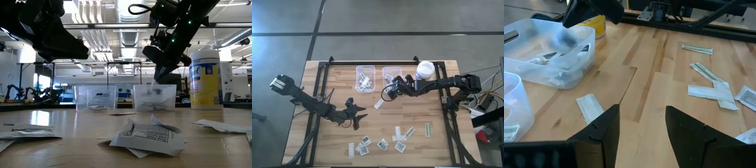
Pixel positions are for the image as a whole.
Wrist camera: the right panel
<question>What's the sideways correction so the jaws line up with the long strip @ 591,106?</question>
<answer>8.4 cm to the left</answer>
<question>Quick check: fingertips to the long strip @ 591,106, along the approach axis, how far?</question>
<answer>15.0 cm</answer>
